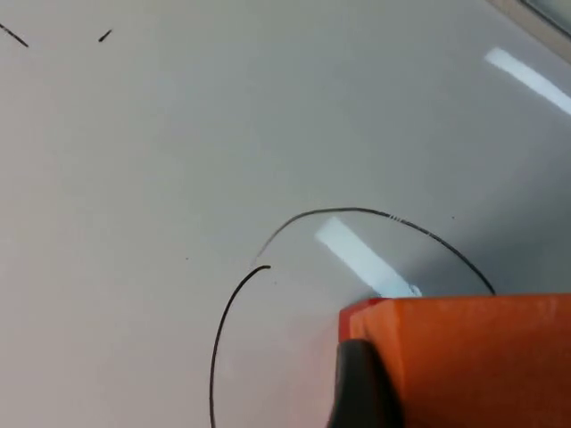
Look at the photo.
- How far away from the viewer does the surface at x=276, y=339 sit?
[1] 47.9 centimeters
[2] 4.6 centimeters
[3] 21.9 centimeters
[4] 10.0 centimeters
- 3
- How far away from the viewer does the surface at x=324, y=310 sit?
[1] 11.5 centimeters
[2] 43.5 centimeters
[3] 5.9 centimeters
[4] 22.4 centimeters
- 4
- How far away from the viewer does the surface at x=409, y=254 sit?
[1] 5.5 centimeters
[2] 23.4 centimeters
[3] 11.3 centimeters
- 2
- How far away from the viewer does the surface at x=118, y=179 sit?
[1] 12.3 centimeters
[2] 23.1 centimeters
[3] 81.4 centimeters
[4] 43.3 centimeters
- 2
- How far away from the viewer does the surface at x=433, y=224 sit?
[1] 40.3 centimeters
[2] 23.8 centimeters
- 2
- How far away from the viewer does the surface at x=3, y=410 sit?
[1] 12.1 centimeters
[2] 58.8 centimeters
[3] 34.7 centimeters
[4] 20.4 centimeters
- 4
- Give me the range from the camera to the surface at x=116, y=182.
[1] 10.8 centimeters
[2] 23.1 centimeters
- 2
